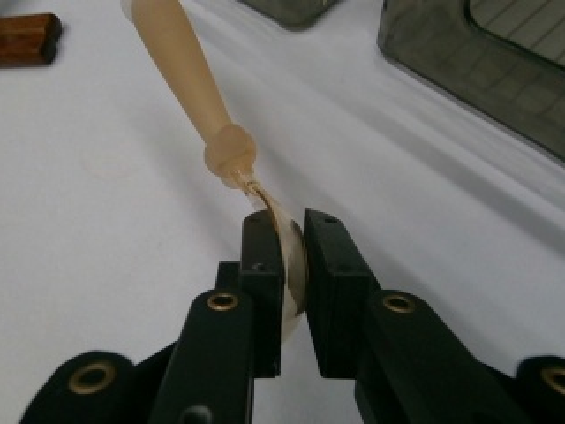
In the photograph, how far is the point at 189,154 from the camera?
0.522ft

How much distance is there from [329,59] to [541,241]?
109 millimetres

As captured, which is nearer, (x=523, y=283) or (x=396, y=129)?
(x=523, y=283)

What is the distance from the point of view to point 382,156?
0.149 meters

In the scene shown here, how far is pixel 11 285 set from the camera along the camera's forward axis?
0.140 m

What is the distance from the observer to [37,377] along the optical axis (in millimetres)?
124

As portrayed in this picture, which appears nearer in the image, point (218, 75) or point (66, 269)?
point (66, 269)

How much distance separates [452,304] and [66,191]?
0.154 metres

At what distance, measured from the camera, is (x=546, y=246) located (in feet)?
0.418

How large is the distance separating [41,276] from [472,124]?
0.575 feet

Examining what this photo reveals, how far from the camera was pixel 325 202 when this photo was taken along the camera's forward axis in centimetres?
14.3

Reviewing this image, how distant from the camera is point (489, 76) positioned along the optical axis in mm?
138

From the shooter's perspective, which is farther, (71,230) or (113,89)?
(113,89)

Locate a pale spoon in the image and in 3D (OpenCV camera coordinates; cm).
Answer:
(182, 66), at (-3.1, -4.5, 11.6)

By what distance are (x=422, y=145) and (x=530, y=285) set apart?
5.9 centimetres

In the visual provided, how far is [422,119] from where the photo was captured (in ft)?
0.509

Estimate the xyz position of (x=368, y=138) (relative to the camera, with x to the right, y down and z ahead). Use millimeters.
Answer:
(33, -29, 154)

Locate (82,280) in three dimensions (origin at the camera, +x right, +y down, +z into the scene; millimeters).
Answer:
(-76, 26, 139)
